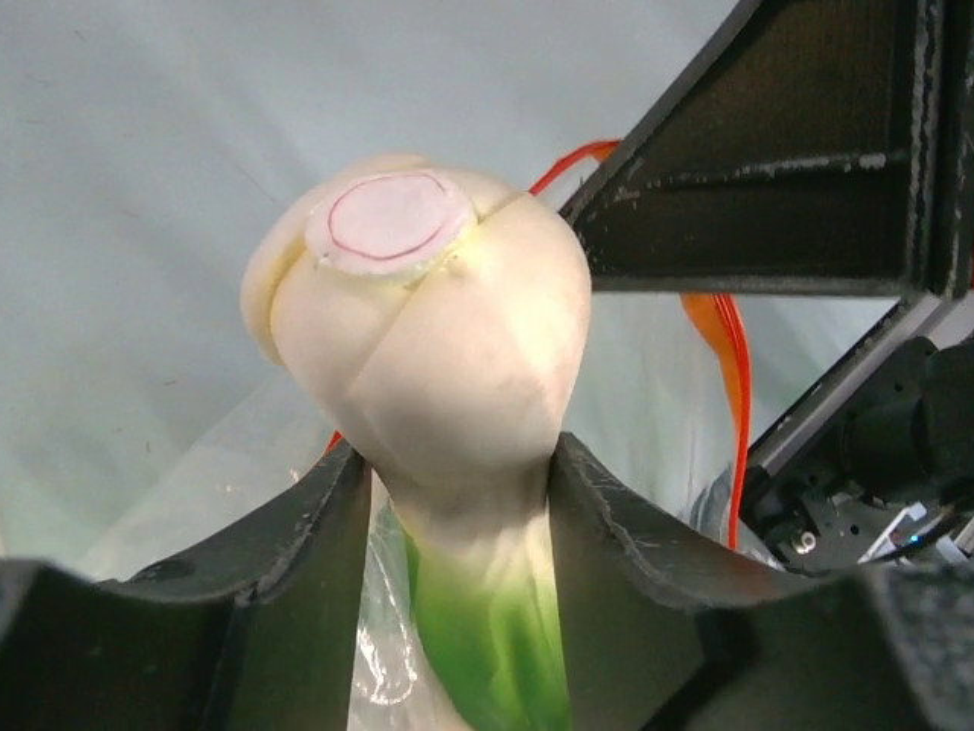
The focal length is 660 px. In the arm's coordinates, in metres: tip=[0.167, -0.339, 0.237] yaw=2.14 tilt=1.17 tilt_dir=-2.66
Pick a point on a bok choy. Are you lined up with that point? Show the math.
Bok choy: at (439, 335)
Where the gripper would land if lowered straight down: (464, 450)
Error right in the picture ≈ -0.013 m
Error up in the picture ≈ 0.009 m
Picture right, in the arm's axes = (cos(yaw), sin(yaw)) = (cos(2.14), sin(2.14)) = (-0.539, 0.842)
Picture up, in the arm's axes = (-sin(yaw), cos(yaw)) = (-0.842, -0.539)
Move = error right × picture right + error up × picture up = -0.013 × (-0.539, 0.842) + 0.009 × (-0.842, -0.539) = (-0.001, -0.016) m
New position = tip + move = (0.167, -0.339) + (-0.001, -0.016) = (0.166, -0.355) m
Distance to move = √((-0.001)² + (-0.016)²) = 0.016 m
Lined up (within 0.02 m)? 0.016 < 0.02, so yes
